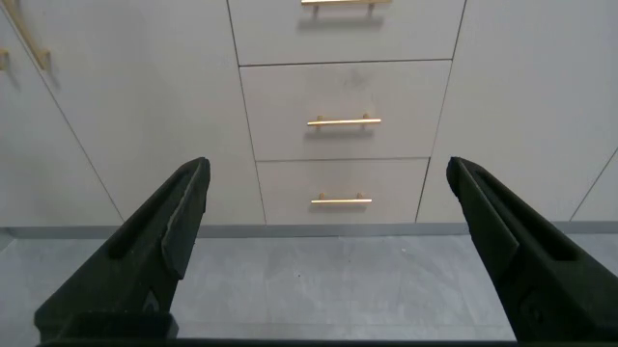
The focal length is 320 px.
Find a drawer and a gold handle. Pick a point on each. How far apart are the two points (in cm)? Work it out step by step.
Drawer: pixel (391, 91), depth: about 61.8 cm
Gold handle: pixel (42, 53), depth: about 59.5 cm
Offset in the image plane: about 67.1 cm
Depth offset = 61.8 - 59.5 = 2.3 cm
Distance = sqrt(offset in the image plane^2 + depth offset^2) = sqrt(67.1^2 + 2.3^2) = 67.1 cm
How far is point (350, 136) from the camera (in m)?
0.679
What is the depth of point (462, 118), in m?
0.649
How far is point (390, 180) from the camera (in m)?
0.747
